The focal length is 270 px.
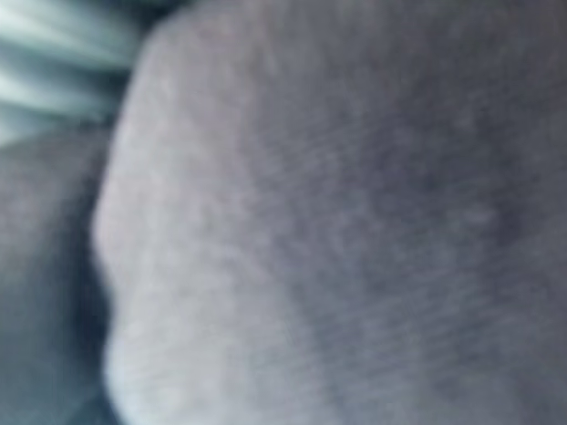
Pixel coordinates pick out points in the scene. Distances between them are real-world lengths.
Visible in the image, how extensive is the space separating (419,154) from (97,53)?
0.08 meters

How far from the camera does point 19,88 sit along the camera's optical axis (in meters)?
0.07

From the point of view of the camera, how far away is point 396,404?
0.152ft

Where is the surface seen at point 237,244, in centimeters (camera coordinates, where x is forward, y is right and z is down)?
(4.5, -0.8, 0.5)

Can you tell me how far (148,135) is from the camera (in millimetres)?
48

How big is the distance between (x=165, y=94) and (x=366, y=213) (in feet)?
0.13

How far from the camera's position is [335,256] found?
5.0 cm

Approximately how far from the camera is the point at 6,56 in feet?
0.20

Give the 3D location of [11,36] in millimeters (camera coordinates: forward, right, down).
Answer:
(59, -60, -39)

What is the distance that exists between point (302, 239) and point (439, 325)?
2.9cm

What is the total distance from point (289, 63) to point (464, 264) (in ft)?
0.16

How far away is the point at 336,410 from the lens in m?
0.05

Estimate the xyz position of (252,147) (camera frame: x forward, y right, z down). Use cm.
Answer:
(4.9, -0.6, -1.2)

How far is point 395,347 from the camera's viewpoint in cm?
4.8

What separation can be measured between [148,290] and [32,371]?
0.114 feet

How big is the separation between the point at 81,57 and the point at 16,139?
0.080 ft

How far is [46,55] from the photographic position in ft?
0.21

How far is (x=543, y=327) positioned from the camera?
0.152 feet
